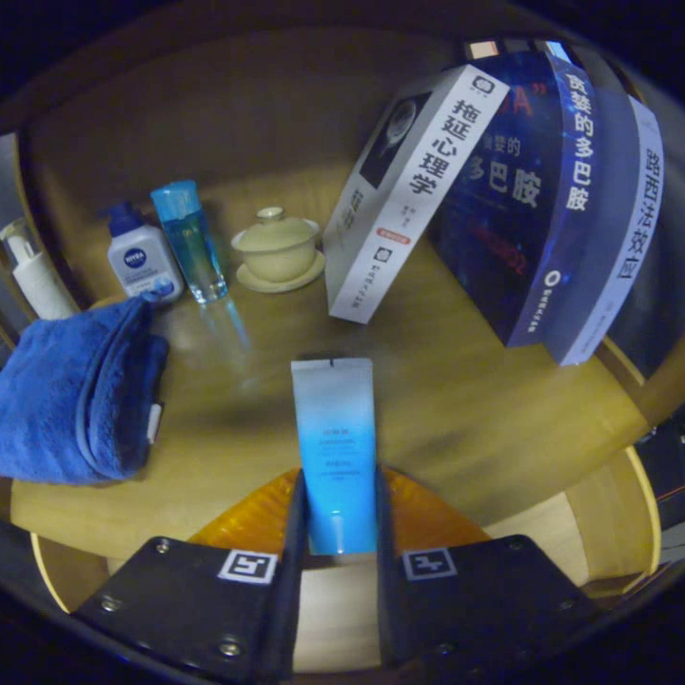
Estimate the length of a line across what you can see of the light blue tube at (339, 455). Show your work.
True span: about 3.5 cm
Edge pixels: (301, 458), (374, 454)
Apparent span = sqrt((374 - 301)^2 + (458 - 454)^2) = 73 px
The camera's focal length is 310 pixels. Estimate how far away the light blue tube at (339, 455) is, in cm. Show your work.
Depth = focal length * true span / apparent span = 310 * 3.5 / 73 = 14.9 cm
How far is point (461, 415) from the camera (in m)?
0.182
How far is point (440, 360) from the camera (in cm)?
21.6
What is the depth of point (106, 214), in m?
0.235
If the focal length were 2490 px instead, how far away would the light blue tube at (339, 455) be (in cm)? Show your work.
Depth = focal length * true span / apparent span = 2490 * 3.5 / 73 = 119.4 cm
